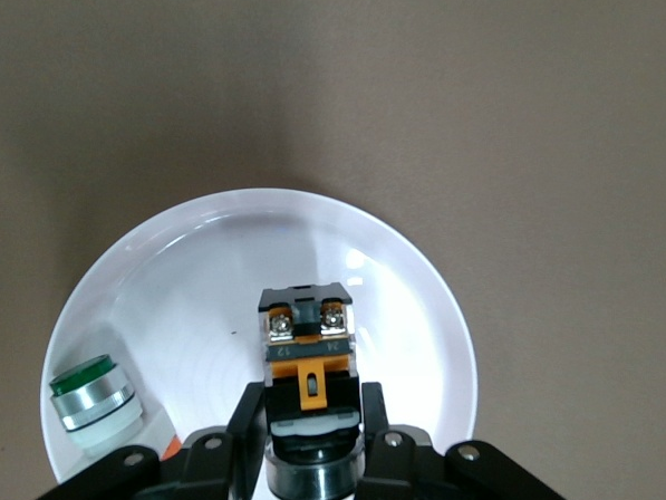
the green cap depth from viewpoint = 17 cm
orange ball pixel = no orange ball visible
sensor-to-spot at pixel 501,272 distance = 21 cm
